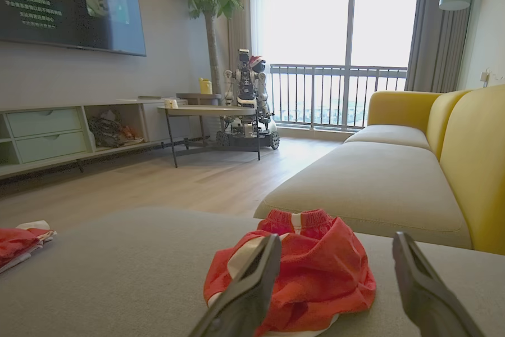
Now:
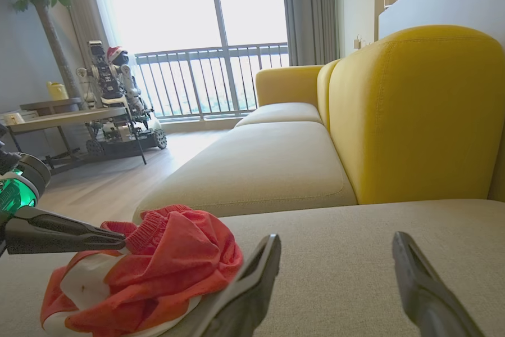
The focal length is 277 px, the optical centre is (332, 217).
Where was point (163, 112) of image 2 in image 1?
[281, 117]
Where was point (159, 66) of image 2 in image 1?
[288, 76]
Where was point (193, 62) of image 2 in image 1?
[317, 77]
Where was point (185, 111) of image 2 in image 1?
[299, 119]
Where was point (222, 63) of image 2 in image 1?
[341, 81]
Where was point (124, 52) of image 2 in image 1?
[263, 61]
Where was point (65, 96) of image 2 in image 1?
[210, 91]
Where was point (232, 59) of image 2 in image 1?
[351, 78]
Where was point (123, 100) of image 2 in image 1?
[254, 102]
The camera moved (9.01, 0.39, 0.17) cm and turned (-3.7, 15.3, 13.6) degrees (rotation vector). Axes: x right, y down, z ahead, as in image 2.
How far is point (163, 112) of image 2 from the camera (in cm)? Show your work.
In image 1: (281, 117)
Lens distortion: small
With the camera's turn undone = (281, 117) rotated by (3.7, -15.3, -13.6) degrees = (168, 111)
Parallax in x = 168 - 163 = 5 px, too small to triangulate
Depth ≈ 377.8 cm
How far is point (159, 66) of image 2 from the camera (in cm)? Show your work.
In image 1: (288, 76)
Lens distortion: small
With the camera's turn undone = (288, 76) rotated by (3.7, -15.3, -13.6) degrees = (164, 63)
Parallax in x = 164 - 159 = 5 px, too small to triangulate
Depth ≈ 352.5 cm
